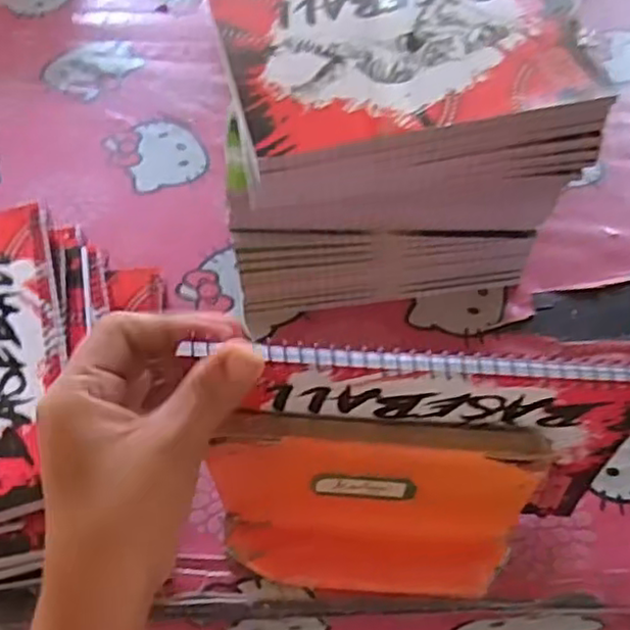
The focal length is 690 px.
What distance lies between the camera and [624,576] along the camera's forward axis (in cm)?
36.9

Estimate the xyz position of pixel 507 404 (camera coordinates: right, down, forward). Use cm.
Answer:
(8.2, 3.8, 29.0)

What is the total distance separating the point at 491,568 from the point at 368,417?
0.408 ft

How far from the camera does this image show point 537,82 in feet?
1.235

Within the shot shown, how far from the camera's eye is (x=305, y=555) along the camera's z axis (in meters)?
0.370

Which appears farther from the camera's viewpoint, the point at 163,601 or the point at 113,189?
the point at 113,189

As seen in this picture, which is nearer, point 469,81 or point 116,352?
point 116,352

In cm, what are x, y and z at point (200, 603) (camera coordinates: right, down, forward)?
(-6.1, 15.5, 36.5)

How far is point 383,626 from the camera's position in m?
0.405

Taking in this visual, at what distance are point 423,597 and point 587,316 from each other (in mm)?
230

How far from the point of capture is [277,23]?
1.336 feet

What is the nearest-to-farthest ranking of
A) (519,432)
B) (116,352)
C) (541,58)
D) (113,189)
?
(116,352) < (519,432) < (541,58) < (113,189)

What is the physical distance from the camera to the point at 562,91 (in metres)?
0.371

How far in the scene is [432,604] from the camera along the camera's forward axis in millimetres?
364

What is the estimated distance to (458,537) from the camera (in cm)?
36.1

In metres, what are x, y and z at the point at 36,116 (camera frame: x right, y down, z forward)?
(-0.233, -0.165, 0.597)

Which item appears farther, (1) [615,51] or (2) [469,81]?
(1) [615,51]

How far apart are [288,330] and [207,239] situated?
106mm

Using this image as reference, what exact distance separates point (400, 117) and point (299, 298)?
15.4 cm

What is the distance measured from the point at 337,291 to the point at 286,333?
0.148 ft

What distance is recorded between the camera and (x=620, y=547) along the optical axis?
37.6cm

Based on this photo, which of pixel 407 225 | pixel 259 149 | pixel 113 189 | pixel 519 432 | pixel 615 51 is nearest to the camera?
pixel 519 432

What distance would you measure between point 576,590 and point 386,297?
220 mm
